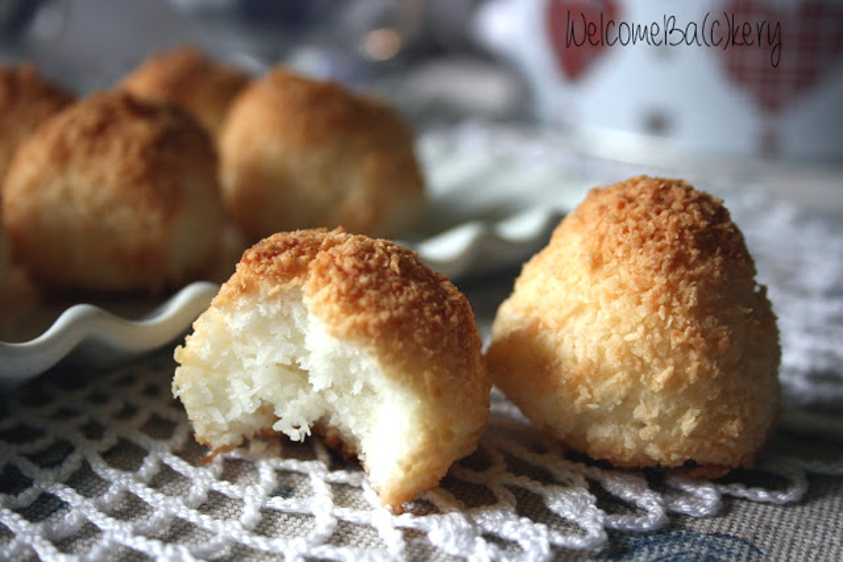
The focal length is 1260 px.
Along its longest axis, the dome shaped cookie seen at (x=339, y=357) measures 39 mm.
The estimated depth of the dome shaped cookie seen at (x=339, y=357) from the camera is 162 mm.
